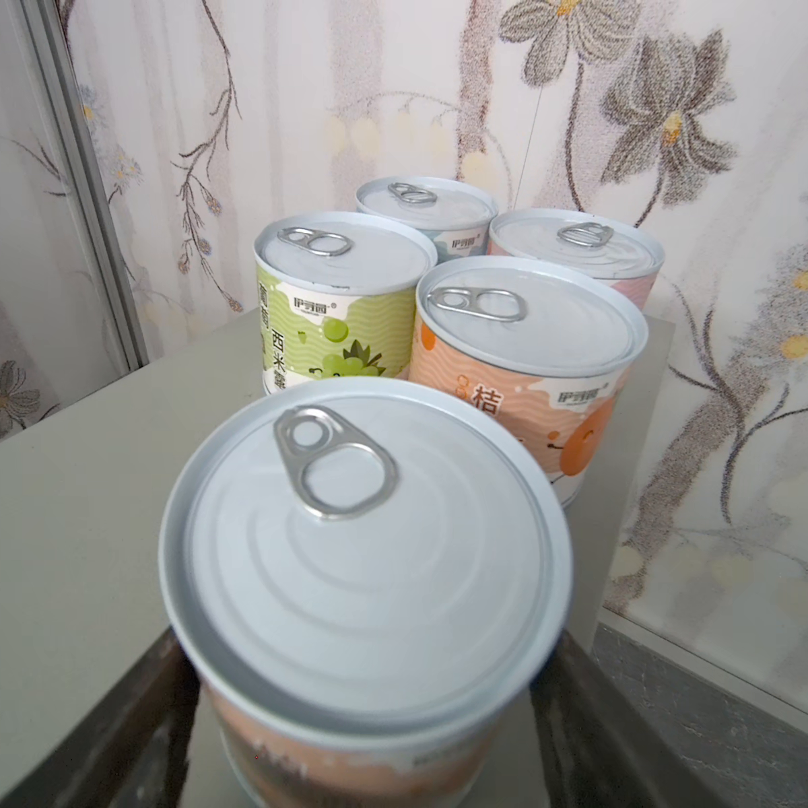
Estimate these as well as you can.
- shift to point the jaws at the pink-labelled can at <576, 240>: 101 mm to the right, 50 mm up
- forward distance from the gripper tips along the tool axis to the pink-labelled can at <576, 240>: 154 mm
